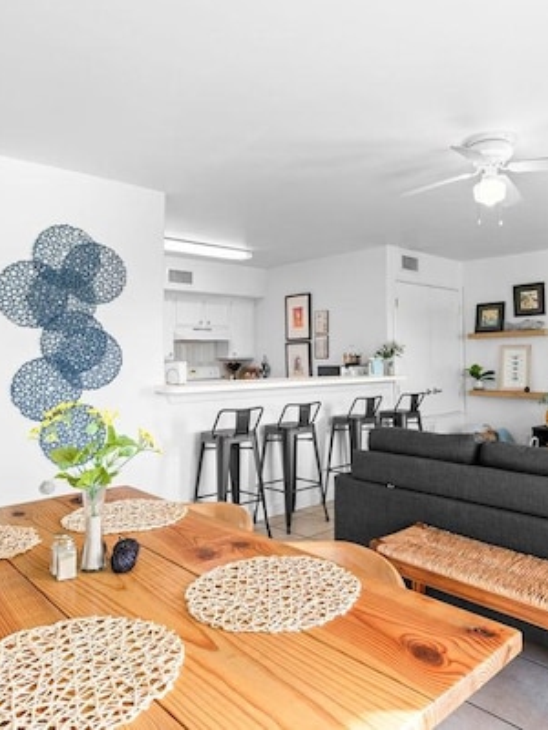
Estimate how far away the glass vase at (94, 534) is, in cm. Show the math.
Opposite edges: (94, 487), (92, 572)
Real size ~ 21.8 cm
Size in the image = sqrt((94 - 92)**2 + (572 - 487)**2) = 85 px
Focal length ~ 560 px
Depth = focal length * real size / size in the image = 560 * 21.8 / 85 = 143.6 cm
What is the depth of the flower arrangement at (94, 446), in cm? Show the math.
Opposite edges: (67, 484), (144, 429)
Real size ~ 24.8 cm
Size in the image = sqrt((144 - 67)**2 + (484 - 429)**2) = 95 px
Depth = focal length * real size / size in the image = 560 * 24.8 / 95 = 146.2 cm
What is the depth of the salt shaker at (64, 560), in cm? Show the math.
Opposite edges: (64, 534), (64, 580)
Real size ~ 11.5 cm
Size in the image = 580 - 534 = 46 px
Depth = focal length * real size / size in the image = 560 * 11.5 / 46 = 140.0 cm
